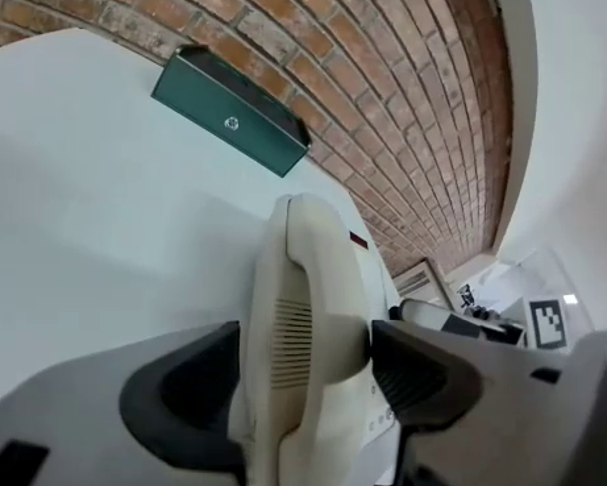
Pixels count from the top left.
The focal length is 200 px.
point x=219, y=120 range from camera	24.3 cm.
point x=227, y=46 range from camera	25.9 cm.
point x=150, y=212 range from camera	14.8 cm.
